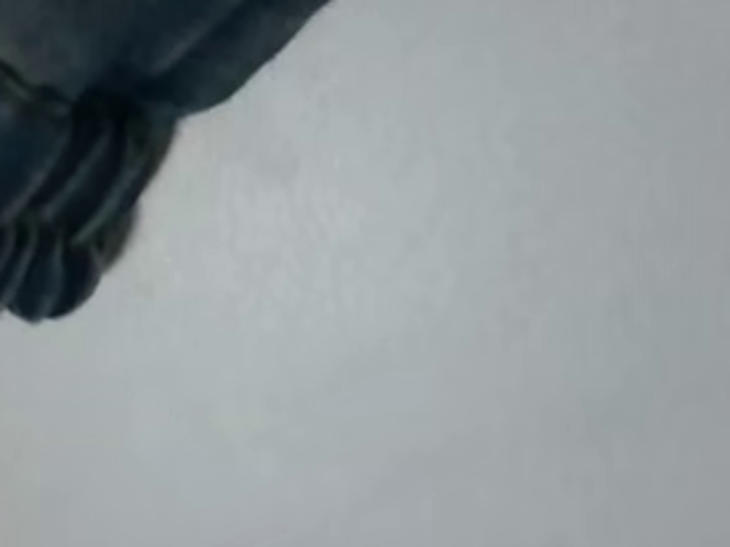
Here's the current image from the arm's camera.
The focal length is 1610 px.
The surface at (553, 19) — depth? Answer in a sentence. I'd estimate 233 millimetres.
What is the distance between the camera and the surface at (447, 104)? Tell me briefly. Roughly 241 millimetres from the viewpoint.
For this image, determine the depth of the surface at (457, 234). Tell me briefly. 248 millimetres, roughly.
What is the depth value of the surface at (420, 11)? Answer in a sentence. The camera is 236 millimetres from the surface at (420, 11).
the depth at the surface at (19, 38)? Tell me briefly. 220 millimetres or so.
